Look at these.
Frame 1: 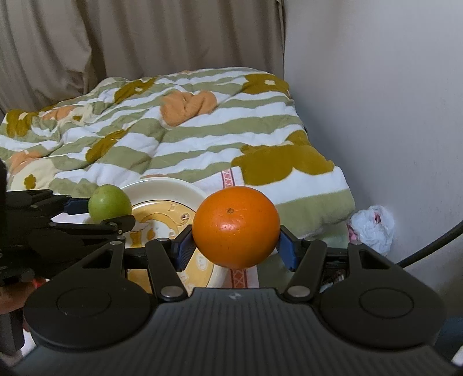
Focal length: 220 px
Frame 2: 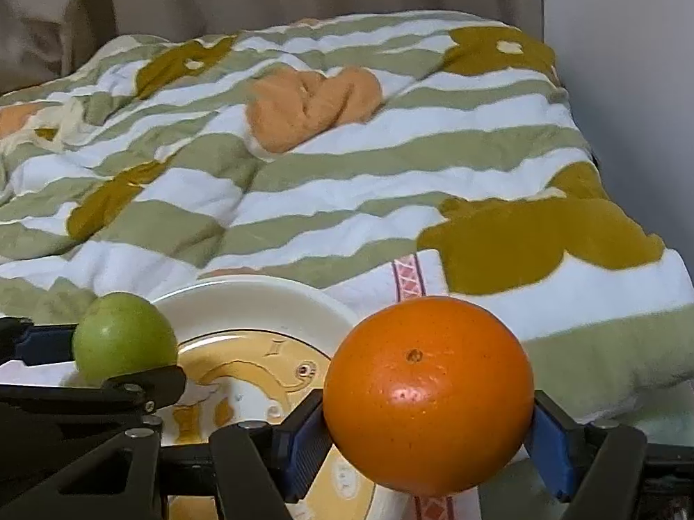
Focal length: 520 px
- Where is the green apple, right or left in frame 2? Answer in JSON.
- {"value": "left"}
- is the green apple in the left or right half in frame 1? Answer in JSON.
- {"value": "left"}
